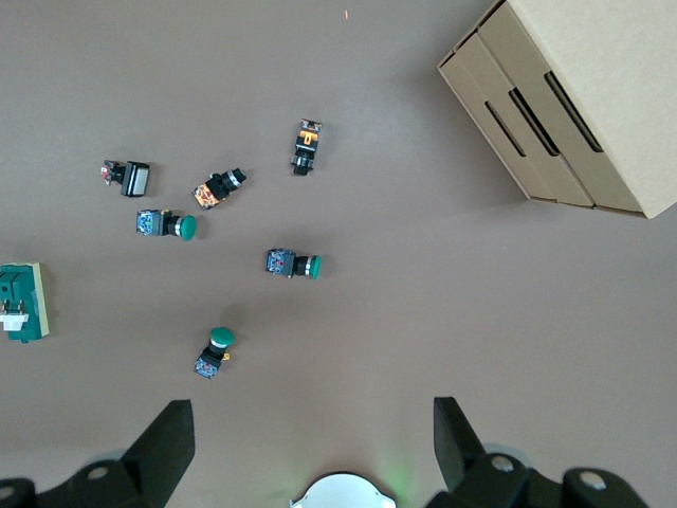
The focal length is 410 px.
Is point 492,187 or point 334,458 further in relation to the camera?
point 334,458

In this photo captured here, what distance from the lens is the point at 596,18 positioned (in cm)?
34.1

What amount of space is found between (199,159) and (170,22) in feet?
0.624

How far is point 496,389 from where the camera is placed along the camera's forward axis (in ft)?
2.264

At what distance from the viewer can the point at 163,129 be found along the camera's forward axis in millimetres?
600

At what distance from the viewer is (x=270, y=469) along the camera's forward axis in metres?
0.720

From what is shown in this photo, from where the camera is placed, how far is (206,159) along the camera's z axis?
24.00 inches

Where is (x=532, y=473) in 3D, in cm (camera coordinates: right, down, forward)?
(4.9, 5.6, 10.4)

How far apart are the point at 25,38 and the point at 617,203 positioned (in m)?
0.784

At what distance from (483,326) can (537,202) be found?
213mm

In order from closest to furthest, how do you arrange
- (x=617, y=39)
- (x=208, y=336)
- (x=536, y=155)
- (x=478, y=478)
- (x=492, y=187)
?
(x=478, y=478), (x=617, y=39), (x=536, y=155), (x=492, y=187), (x=208, y=336)

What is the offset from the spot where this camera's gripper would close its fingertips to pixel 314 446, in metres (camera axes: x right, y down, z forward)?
(-0.035, 0.272, 0.547)

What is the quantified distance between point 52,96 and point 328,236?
0.451 metres

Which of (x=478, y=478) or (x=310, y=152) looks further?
(x=310, y=152)

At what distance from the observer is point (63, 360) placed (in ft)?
2.216

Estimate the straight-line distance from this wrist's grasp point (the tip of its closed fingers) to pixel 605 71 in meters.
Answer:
0.373

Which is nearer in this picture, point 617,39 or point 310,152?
point 617,39

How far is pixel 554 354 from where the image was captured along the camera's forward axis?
2.220 ft

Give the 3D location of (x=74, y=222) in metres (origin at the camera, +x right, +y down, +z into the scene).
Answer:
(-0.412, -0.051, 0.628)

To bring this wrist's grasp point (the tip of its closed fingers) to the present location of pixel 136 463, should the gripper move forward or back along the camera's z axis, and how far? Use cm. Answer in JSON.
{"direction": "back", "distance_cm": 5.1}

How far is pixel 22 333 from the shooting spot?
0.630 metres

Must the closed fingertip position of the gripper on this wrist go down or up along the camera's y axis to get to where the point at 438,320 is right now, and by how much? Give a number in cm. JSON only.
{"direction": "down", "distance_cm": 4.5}

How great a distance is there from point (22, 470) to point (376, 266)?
71.8cm

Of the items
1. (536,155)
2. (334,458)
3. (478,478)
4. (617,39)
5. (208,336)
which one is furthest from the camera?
(334,458)

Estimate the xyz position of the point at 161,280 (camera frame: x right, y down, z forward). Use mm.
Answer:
(-285, 40, 648)

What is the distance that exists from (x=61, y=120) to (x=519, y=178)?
2.231 ft

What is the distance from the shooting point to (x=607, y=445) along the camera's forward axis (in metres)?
0.713
